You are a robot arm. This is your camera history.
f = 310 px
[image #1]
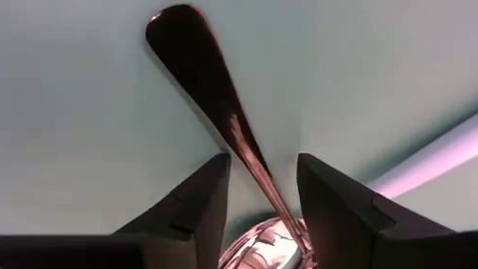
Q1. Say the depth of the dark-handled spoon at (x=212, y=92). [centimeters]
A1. 8.9cm

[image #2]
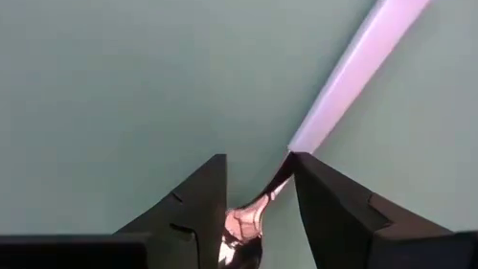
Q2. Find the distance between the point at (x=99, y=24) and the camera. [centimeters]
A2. 9.9cm

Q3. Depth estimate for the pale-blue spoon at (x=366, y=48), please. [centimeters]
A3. 11.5cm

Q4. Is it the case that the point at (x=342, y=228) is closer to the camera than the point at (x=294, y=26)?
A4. Yes

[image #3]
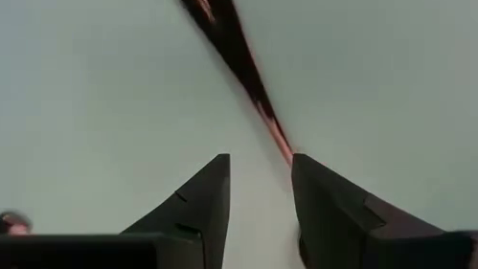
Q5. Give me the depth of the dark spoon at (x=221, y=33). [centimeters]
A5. 11.9cm

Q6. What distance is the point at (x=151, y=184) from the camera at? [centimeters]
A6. 15.4cm

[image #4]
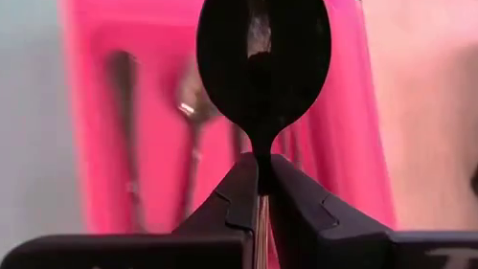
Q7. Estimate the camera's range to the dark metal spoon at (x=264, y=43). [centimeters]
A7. 9.2cm

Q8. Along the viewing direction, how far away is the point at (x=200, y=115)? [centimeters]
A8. 21.7cm

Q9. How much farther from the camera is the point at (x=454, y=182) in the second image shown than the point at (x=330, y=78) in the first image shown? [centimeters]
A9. 4.0cm

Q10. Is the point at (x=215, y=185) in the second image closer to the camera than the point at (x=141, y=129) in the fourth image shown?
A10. Yes

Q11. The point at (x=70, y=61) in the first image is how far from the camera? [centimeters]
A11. 8.1cm

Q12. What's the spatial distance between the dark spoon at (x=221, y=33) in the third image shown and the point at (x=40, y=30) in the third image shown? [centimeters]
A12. 7.2cm

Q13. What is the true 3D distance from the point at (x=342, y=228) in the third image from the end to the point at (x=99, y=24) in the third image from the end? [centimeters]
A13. 9.3cm

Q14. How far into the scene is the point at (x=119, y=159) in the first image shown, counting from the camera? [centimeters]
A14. 9.4cm

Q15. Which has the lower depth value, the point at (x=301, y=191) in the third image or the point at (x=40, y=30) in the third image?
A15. The point at (x=301, y=191) in the third image

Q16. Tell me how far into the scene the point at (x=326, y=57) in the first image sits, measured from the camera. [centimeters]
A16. 9.1cm

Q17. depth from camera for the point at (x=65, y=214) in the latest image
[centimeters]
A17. 18.0cm

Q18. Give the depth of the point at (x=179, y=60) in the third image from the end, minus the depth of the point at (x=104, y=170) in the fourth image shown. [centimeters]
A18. -8.0cm

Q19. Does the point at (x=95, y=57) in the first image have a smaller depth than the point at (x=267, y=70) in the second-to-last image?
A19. Yes

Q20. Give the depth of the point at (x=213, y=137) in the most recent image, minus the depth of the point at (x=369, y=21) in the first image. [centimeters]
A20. 13.3cm

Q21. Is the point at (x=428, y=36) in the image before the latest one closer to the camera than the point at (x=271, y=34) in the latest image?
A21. No

